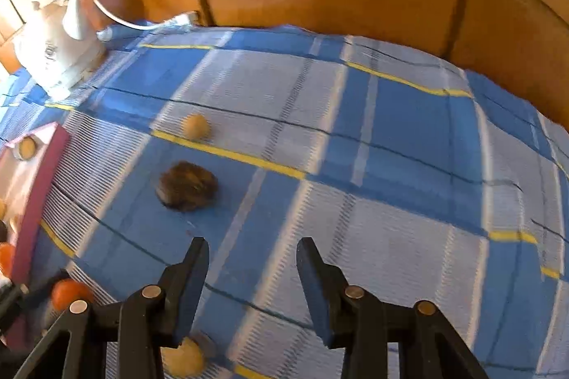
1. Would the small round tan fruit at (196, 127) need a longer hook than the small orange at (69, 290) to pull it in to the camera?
yes
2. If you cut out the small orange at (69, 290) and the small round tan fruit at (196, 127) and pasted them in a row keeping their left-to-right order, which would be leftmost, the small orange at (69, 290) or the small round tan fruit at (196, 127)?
the small orange
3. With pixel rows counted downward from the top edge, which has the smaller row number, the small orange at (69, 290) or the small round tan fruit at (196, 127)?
the small round tan fruit
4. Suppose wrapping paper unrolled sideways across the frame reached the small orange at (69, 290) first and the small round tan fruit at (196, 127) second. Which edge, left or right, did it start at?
left
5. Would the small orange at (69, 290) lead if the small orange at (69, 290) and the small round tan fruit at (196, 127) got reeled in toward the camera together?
yes
